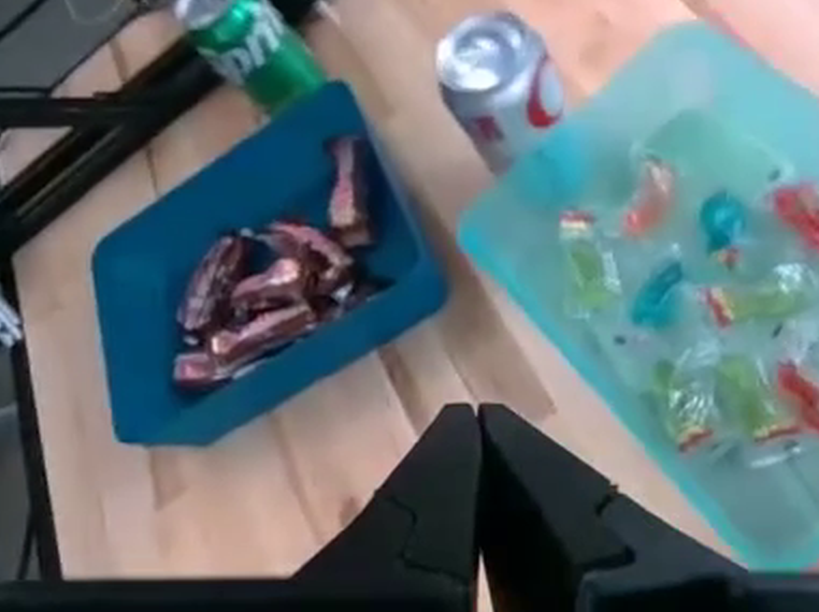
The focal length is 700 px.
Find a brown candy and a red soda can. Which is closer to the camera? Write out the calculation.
Brown candy: at (349, 220), depth ≈ 51.5 cm
Red soda can: at (497, 74), depth ≈ 37.7 cm
Comparison: 37.7 < 51.5
Closer: red soda can
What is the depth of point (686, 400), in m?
0.394
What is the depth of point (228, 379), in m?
0.514
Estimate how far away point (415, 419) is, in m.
0.464
